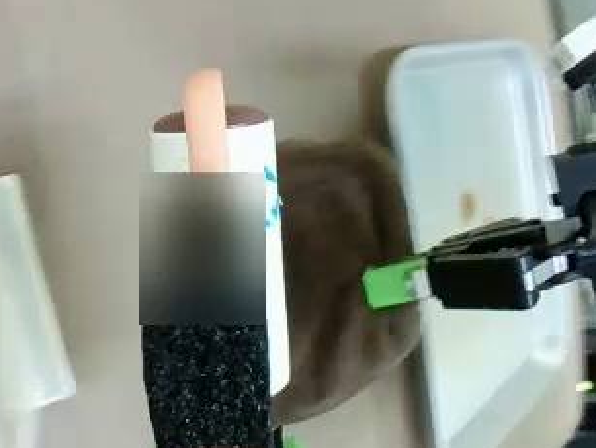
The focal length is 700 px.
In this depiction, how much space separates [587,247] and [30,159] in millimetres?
272

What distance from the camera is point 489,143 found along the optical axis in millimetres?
678

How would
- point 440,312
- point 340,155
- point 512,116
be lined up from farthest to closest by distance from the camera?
point 512,116
point 440,312
point 340,155

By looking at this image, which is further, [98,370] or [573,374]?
[573,374]

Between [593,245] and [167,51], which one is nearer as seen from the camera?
[593,245]

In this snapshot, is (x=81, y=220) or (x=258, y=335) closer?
(x=258, y=335)

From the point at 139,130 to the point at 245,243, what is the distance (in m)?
0.275

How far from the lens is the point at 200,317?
0.098 meters

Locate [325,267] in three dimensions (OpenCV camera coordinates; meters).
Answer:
(0.017, 0.027, 0.442)

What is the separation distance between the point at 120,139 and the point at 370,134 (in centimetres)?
22.1

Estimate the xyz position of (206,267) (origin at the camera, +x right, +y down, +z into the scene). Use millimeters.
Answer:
(-13, 6, 101)

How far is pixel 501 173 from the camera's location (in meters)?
0.697

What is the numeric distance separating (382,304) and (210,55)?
0.172 m

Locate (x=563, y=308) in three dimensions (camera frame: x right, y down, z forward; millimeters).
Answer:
(318, 93, 800)

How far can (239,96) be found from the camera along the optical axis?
41.8 centimetres

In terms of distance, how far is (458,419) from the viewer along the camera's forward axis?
621mm

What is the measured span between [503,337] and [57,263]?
506 millimetres

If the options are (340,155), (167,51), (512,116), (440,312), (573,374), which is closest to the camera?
(167,51)

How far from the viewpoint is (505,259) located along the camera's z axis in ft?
1.068

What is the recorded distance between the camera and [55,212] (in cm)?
32.2

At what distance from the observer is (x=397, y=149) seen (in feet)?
1.682

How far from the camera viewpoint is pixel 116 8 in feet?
1.152

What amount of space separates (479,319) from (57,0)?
19.02 inches
